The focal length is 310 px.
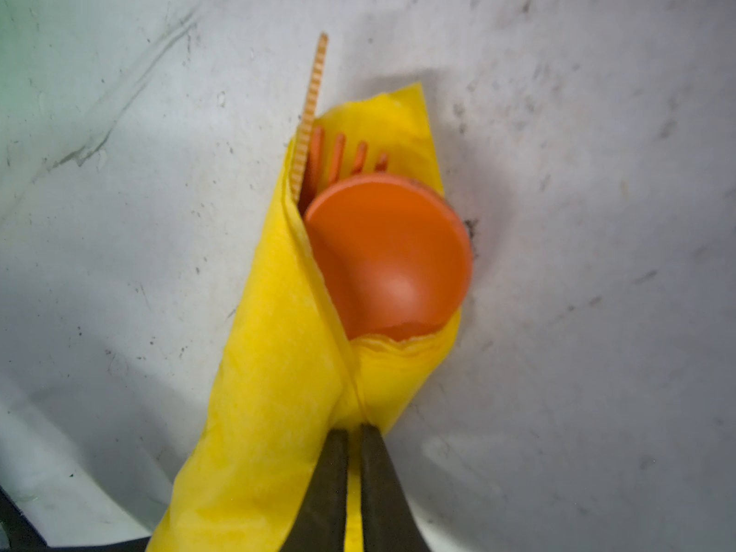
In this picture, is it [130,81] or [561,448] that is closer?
[561,448]

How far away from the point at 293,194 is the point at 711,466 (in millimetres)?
103

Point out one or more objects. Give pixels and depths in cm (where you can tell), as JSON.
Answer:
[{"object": "orange spoon", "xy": [387, 258], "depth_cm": 7.6}, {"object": "napkin", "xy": [278, 373], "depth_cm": 7.8}, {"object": "ridged orange strip", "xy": [311, 109]}, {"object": "fork", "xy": [360, 157], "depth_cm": 7.2}]

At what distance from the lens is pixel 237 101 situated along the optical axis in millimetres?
98

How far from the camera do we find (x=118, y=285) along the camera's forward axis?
139 mm

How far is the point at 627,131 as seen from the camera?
6.5cm

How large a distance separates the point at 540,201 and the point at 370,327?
49mm

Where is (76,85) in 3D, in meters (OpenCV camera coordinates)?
(-0.132, -0.081, 0.130)

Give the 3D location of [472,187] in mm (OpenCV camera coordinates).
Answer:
(25, -20, 77)

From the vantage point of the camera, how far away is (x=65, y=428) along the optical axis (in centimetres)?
18.2

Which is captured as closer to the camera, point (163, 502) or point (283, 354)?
point (283, 354)

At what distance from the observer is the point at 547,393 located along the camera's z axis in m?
0.08

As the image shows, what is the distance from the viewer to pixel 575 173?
6.9 centimetres

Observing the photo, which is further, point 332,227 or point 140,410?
point 140,410

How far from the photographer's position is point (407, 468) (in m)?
0.10

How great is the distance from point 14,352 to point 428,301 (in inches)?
11.31

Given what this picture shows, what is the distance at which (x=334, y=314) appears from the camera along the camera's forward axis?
75 mm

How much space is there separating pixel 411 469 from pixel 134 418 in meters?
0.14
